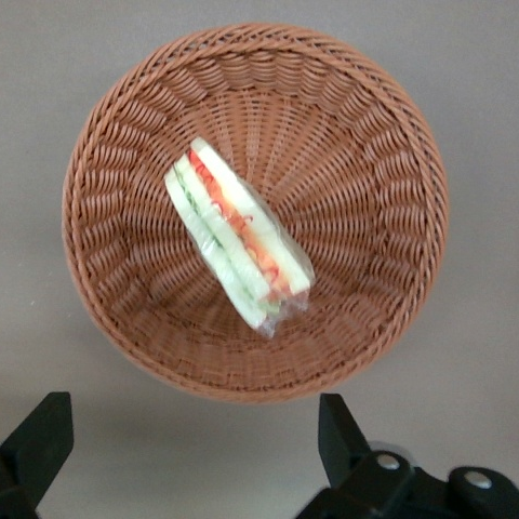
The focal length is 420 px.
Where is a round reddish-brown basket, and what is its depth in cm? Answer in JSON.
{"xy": [120, 304], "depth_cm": 35.6}
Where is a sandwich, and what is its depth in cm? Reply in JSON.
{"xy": [238, 231], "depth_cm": 27.7}
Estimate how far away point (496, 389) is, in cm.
41.5
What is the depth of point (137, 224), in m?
0.360
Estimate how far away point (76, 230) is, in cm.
31.9
